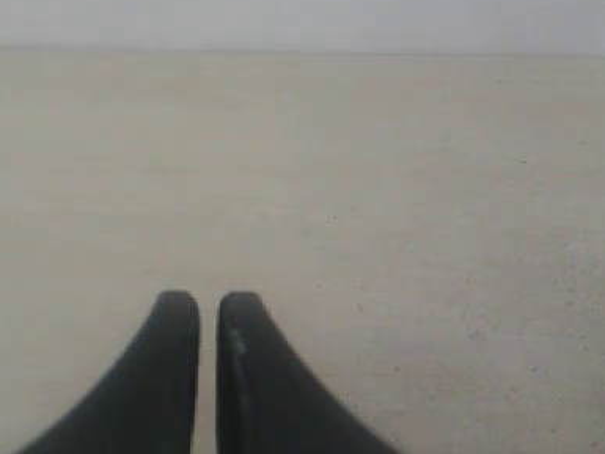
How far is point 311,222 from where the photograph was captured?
0.455 meters

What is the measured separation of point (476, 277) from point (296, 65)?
0.284 metres

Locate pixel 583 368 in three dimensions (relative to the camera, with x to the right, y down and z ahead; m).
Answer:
(0.125, 0.062, 0.371)

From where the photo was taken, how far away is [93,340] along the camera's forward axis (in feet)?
1.204

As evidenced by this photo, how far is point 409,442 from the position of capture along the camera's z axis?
33.1 cm

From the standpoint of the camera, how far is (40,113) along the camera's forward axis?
0.552 meters

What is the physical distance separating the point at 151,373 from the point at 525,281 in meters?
0.351

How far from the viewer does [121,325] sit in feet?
1.233

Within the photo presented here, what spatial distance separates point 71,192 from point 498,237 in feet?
0.835

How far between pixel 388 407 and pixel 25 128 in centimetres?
33.4

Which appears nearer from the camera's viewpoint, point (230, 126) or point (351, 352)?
point (351, 352)

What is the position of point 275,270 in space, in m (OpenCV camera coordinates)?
(-0.014, 0.023, 0.417)

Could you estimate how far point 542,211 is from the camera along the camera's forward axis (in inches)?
18.66

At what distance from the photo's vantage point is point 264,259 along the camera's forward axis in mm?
424

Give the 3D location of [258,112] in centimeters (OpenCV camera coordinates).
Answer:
(-3.2, -8.5, 56.6)

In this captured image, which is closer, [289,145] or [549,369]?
[549,369]

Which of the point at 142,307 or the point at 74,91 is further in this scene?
the point at 74,91

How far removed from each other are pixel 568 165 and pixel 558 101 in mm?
95

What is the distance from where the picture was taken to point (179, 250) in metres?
0.427

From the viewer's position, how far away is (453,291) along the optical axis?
41.0cm
